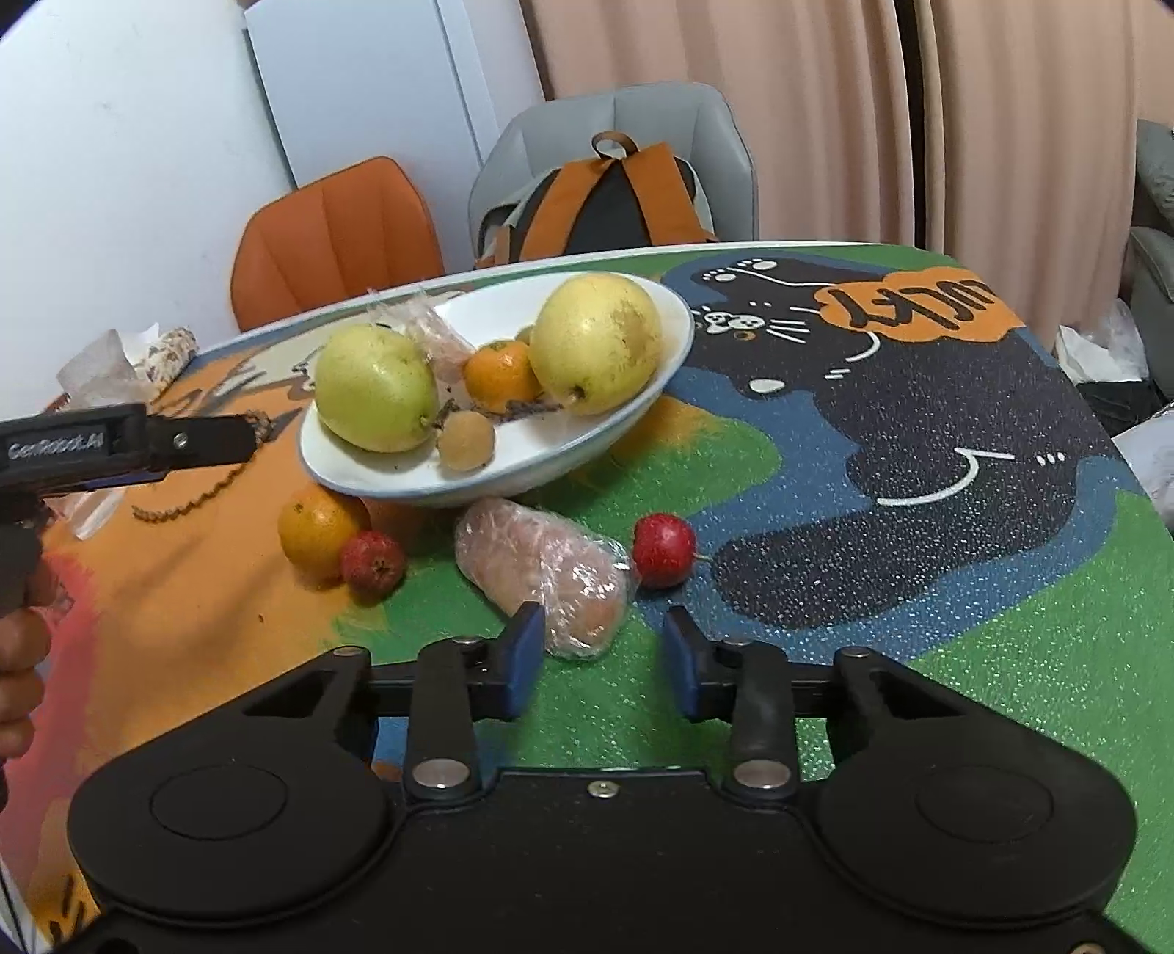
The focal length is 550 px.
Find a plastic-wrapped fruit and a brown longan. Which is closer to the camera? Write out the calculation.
Plastic-wrapped fruit: at (547, 573), depth: about 17.4 cm
Brown longan: at (464, 439), depth: about 23.7 cm
Compare the depths: 17.4 < 23.7
Closer: plastic-wrapped fruit
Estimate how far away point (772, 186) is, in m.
1.29
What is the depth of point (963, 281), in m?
0.33
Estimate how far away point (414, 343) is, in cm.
25.5
